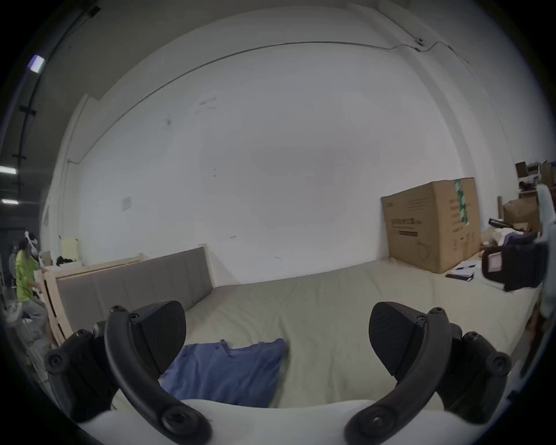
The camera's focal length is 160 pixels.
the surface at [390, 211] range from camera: 108.1 cm
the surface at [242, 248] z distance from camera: 129.2 cm
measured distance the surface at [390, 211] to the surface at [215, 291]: 148.5 cm
